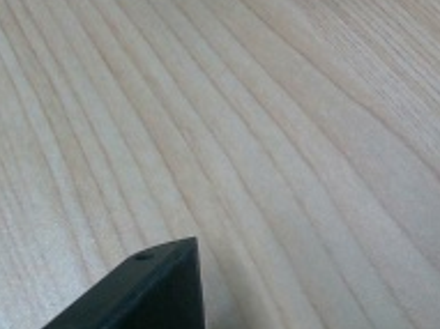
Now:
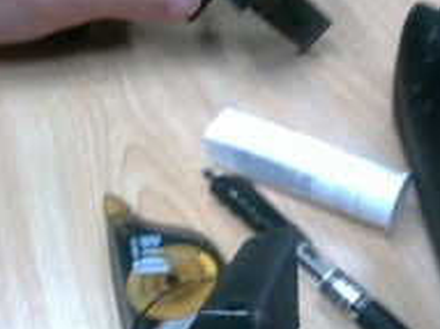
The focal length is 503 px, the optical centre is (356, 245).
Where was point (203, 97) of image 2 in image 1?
out of view
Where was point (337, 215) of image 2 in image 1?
out of view
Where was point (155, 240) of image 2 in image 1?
out of view
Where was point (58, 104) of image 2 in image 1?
out of view
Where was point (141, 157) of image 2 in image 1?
out of view
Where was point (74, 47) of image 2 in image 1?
out of view
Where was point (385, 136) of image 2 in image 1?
out of view
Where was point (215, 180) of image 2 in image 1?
out of view
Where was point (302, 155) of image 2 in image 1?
out of view
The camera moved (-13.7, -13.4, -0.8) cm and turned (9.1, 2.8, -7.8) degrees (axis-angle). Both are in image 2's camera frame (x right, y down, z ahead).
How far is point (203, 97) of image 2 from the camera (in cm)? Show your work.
In image 1: out of view, so can't triangulate
Estimated depth ≈ 25.6 cm
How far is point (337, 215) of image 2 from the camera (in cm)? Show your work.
In image 1: out of view, so can't triangulate
Estimated depth ≈ 21.9 cm
